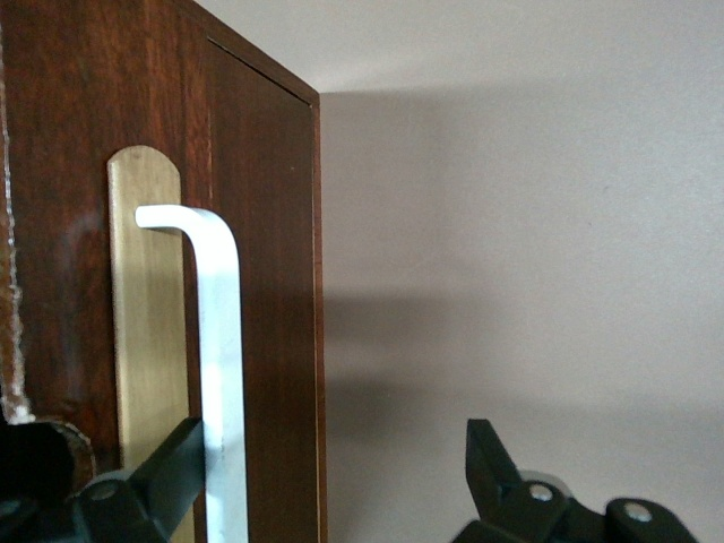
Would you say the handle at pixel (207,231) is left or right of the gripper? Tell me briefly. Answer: Confirmed: left.
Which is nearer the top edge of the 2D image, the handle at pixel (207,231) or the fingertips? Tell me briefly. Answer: The handle at pixel (207,231) is nearer the top of the 2D image than the fingertips.
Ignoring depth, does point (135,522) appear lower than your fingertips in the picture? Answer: Yes.
